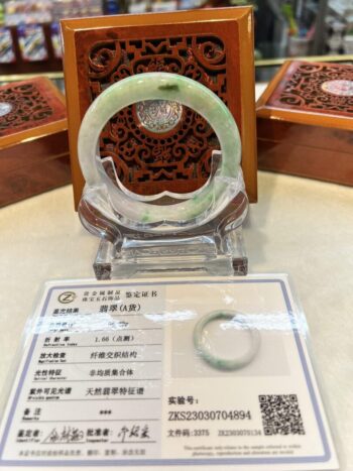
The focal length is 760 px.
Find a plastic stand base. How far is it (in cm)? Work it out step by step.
Location: (171, 256)
Opposite edges: (95, 260), (244, 252)
Apparent size = √((244 - 95)² + (260 - 252)²) = 149 px
Physical size ≈ 6.7 cm
Distance = focal length · physical size / apparent size = 760 · 6.7 / 149 = 34.2 cm
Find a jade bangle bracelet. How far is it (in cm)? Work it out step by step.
Location: (184, 97)
Opposite edges: (99, 97), (228, 202)
Apparent size = √((228 - 99)² + (202 - 97)²) = 166 px
Physical size ≈ 7.1 cm
Distance = focal length · physical size / apparent size = 760 · 7.1 / 166 = 32.5 cm
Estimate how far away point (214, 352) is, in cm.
30.4
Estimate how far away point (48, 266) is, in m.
0.36
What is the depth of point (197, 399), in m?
0.29
